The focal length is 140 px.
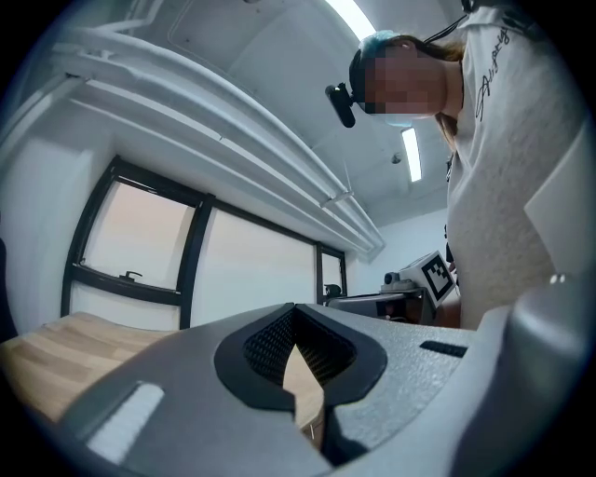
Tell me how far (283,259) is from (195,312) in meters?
1.096

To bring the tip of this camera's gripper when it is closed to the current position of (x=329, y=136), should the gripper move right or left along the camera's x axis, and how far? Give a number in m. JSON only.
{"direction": "right", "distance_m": 0.510}

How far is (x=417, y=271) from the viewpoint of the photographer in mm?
164

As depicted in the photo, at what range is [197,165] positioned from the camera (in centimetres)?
89.5

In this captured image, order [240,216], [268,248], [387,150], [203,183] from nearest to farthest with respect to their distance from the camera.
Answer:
[203,183] → [240,216] → [268,248] → [387,150]

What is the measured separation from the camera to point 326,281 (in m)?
2.236

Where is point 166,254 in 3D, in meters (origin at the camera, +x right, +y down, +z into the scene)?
(-0.991, 0.171, 0.855)

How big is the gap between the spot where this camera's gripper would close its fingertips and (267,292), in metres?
1.474

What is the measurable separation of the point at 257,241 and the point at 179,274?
82.4 cm

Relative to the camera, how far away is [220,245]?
120.5 cm

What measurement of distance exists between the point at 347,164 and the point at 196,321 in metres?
3.225

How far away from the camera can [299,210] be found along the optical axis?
1.670m

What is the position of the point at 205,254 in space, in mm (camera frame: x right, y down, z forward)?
(-771, 191, 1086)

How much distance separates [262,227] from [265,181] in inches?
21.04

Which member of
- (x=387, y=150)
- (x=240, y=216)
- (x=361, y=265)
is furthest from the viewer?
(x=361, y=265)

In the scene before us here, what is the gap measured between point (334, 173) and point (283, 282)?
7.880 feet

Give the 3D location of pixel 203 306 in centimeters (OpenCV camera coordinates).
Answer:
(-73.9, 60.0, 94.3)

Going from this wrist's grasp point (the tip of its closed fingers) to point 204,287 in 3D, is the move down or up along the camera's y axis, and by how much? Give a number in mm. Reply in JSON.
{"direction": "down", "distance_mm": 397}

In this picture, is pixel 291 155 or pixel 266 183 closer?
pixel 291 155

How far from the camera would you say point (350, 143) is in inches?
84.11

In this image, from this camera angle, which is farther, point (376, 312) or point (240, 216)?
point (240, 216)

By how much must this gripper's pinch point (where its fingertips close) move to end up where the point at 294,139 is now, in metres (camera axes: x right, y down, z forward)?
(-0.012, -0.733, 0.807)

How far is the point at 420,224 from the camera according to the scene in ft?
8.691

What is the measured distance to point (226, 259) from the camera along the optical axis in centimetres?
121.4

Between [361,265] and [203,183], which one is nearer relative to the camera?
[203,183]

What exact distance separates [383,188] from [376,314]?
149.02 inches

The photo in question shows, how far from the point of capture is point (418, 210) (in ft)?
9.018
